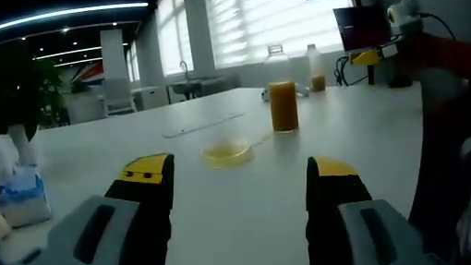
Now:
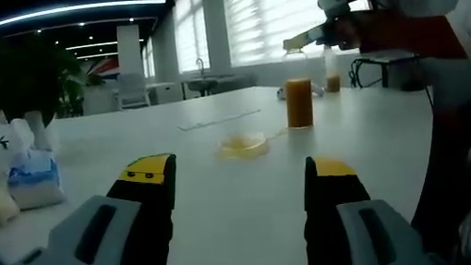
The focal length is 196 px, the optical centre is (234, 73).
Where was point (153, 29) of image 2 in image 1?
[137, 32]
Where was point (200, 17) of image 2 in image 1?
[183, 19]
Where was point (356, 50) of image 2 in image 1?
[341, 48]
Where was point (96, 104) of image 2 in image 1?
[82, 112]
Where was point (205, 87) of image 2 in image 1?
[190, 90]
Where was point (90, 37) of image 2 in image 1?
[75, 43]
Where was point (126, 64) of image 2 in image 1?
[110, 69]
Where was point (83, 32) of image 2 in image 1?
[67, 38]
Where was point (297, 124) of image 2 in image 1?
[282, 127]
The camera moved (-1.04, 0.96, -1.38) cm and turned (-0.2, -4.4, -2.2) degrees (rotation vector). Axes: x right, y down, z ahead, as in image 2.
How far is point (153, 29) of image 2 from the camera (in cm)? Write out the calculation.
Match in image 1: (137, 32)
Lens distortion: too large to triangulate
Estimated depth ~ 574.9 cm
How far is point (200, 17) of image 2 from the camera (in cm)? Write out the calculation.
Match in image 1: (183, 19)
Lens distortion: small
Corrected for the turn = (183, 19) rotated by (0.2, 4.4, 2.2) degrees = (201, 18)
Shift in x = 201 - 200 = 1 px, too small to triangulate
Estimated depth ~ 311.5 cm
